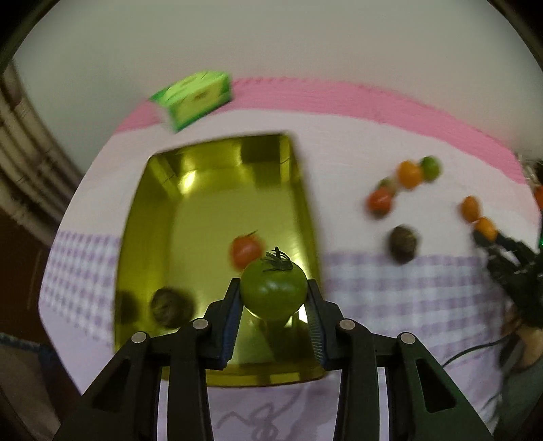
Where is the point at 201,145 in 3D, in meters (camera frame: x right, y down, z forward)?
(-0.080, -0.096, 0.213)

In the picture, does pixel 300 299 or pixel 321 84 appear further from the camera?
pixel 321 84

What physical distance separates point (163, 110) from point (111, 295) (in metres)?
0.292

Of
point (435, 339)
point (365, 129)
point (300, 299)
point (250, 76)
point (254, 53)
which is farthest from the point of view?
point (250, 76)

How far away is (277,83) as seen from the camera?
0.364 meters

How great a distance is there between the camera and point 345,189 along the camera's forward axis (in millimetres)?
229

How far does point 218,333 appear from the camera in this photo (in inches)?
2.86

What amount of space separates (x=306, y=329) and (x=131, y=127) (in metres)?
0.489

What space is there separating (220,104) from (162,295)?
1.101ft

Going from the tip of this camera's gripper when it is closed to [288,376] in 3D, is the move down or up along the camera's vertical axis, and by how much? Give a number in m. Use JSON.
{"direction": "down", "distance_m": 0.063}

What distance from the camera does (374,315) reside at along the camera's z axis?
16.3 cm

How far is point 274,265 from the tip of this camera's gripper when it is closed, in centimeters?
3.3

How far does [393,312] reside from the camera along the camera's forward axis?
162 mm

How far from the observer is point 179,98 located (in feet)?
0.855

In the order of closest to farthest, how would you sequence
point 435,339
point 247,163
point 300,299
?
1. point 300,299
2. point 435,339
3. point 247,163

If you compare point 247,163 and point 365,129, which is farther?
point 365,129

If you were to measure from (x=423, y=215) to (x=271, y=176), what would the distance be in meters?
0.196

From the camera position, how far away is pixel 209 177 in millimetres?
243

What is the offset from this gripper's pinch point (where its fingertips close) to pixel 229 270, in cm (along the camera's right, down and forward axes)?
(-4.0, 0.3, 6.0)

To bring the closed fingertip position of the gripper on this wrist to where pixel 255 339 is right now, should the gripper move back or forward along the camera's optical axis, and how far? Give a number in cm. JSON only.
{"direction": "forward", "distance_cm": 3.1}

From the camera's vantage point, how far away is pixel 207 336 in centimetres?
7.1

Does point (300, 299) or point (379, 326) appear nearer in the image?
point (300, 299)

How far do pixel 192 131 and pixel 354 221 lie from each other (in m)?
0.282

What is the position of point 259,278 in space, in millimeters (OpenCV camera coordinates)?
(-6, 24, 100)

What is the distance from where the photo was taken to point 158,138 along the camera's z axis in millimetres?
300

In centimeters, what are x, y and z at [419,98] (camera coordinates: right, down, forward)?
(36.1, -32.0, 33.6)

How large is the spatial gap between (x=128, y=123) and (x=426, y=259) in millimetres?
602
